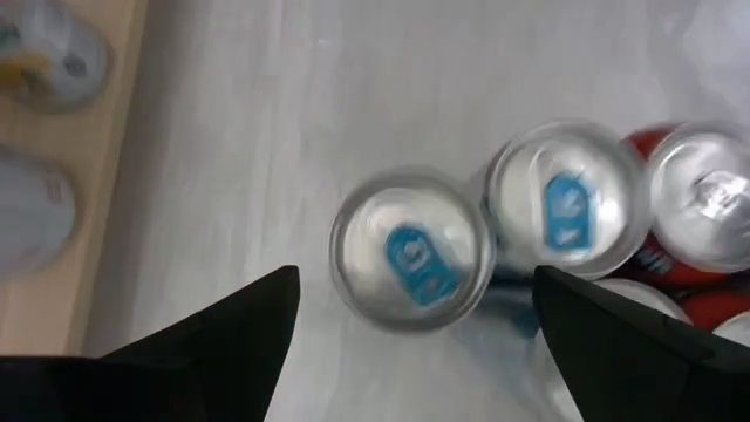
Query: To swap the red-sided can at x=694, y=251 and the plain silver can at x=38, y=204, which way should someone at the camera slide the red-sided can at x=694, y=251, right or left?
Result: Left.
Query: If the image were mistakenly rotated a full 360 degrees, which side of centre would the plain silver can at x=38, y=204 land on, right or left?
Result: Left.
